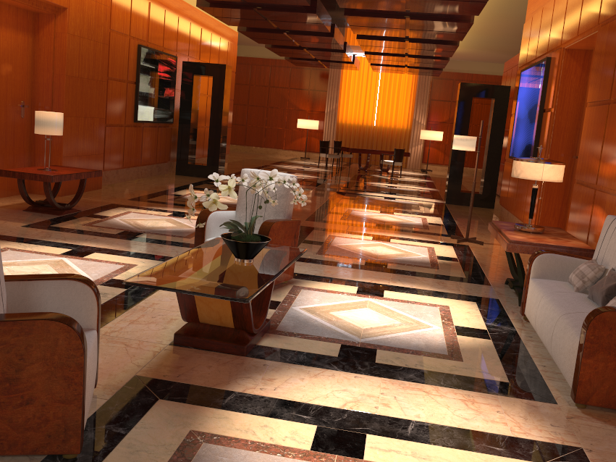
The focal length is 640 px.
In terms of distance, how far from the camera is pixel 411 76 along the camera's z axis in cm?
2427

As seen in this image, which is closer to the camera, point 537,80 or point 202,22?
point 537,80

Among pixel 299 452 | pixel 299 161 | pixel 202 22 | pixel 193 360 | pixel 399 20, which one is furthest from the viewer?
pixel 299 161

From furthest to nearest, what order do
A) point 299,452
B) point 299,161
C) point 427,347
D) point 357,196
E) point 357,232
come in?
point 299,161, point 357,196, point 357,232, point 427,347, point 299,452

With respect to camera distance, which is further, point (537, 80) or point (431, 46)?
point (431, 46)

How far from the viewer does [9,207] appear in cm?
818

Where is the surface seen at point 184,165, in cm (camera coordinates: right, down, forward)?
(-275, -146, 1415)

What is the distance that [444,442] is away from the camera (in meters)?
3.08

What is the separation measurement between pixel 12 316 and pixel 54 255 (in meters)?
3.67

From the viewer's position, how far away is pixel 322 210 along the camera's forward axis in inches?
421

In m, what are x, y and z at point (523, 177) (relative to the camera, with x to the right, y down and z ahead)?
(1.95, -0.49, 5.86)

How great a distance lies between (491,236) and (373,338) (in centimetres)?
566

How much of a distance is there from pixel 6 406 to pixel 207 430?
889mm

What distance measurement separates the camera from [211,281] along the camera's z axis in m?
3.65

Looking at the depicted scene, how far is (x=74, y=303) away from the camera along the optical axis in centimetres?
305

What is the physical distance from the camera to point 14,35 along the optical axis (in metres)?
8.71

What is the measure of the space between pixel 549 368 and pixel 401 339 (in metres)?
0.96

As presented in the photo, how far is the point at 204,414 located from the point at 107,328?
133cm

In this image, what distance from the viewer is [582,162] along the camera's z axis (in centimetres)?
668

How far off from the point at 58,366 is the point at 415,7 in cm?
860

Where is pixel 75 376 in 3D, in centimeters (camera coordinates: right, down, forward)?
(-91, 57, 250)

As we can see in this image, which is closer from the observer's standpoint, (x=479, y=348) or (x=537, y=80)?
(x=479, y=348)

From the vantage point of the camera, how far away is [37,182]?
948cm
